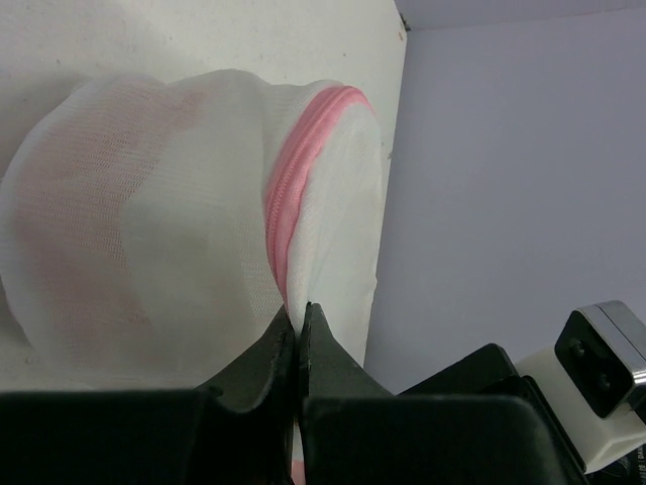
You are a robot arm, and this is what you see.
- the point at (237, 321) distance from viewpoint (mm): 164
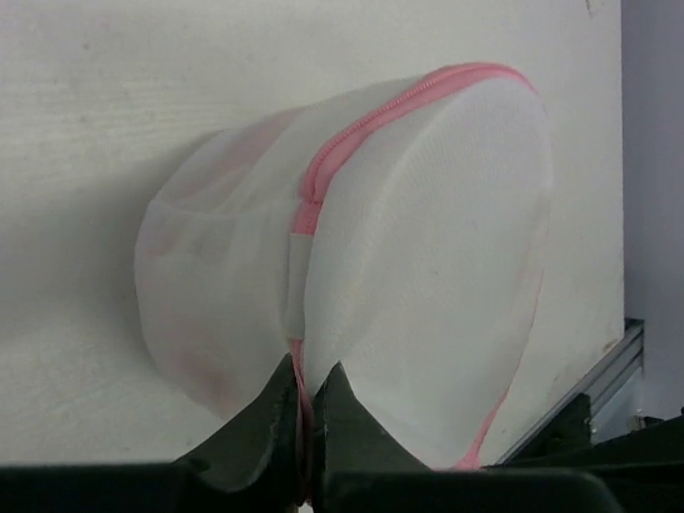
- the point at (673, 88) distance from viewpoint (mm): 602
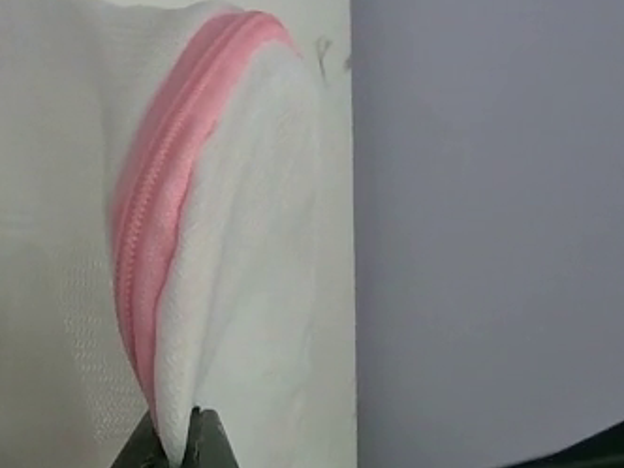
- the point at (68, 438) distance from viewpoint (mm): 164
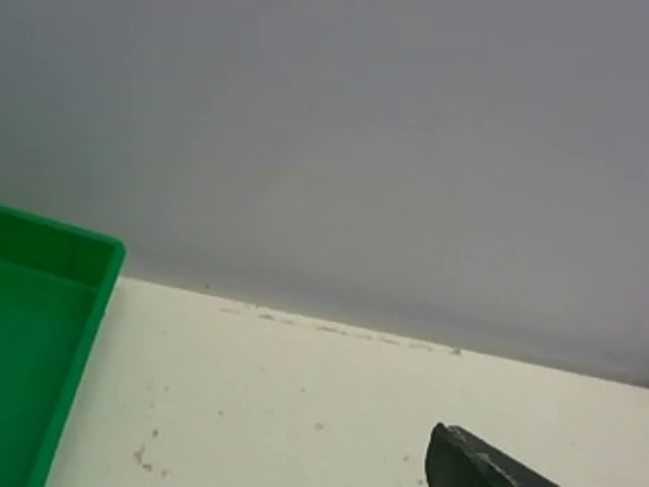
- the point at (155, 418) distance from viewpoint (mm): 677
